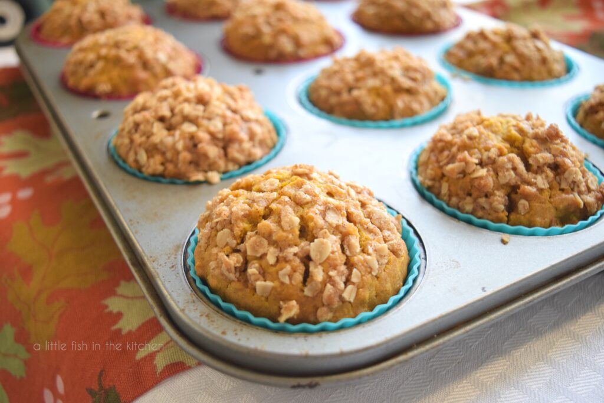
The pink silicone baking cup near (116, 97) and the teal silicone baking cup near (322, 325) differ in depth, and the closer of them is the teal silicone baking cup.
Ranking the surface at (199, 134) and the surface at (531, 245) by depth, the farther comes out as the surface at (199, 134).
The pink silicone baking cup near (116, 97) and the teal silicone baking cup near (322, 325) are 19.2 centimeters apart.
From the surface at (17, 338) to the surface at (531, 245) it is 19.2 centimeters.
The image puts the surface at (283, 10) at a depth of 43.4 centimeters.
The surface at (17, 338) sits 30.8 centimeters from the camera.
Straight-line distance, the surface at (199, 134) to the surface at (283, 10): 14.6 centimeters.
